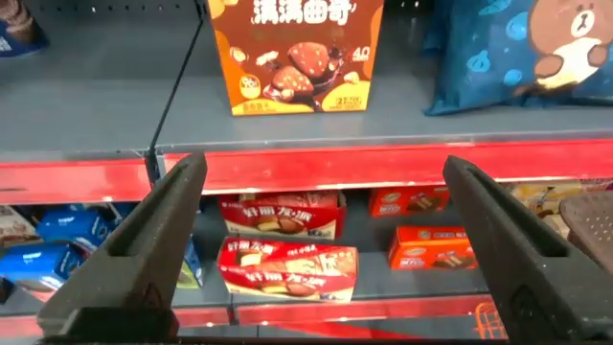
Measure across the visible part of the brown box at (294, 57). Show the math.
Actual size ≈ 13.4 cm
Edges: (219, 57), (374, 57)
Apparent size = 374 − 219 = 155 px
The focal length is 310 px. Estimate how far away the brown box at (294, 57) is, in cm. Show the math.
Distance from the camera = focal length × actual size ÷ apparent size = 310 × 13.4 ÷ 155 = 26.8 cm
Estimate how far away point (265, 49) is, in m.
0.263
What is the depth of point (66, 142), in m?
0.299
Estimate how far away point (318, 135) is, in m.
0.298
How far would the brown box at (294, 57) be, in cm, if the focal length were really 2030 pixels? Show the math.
Distance from the camera = focal length × actual size ÷ apparent size = 2030 × 13.4 ÷ 155 = 175.5 cm
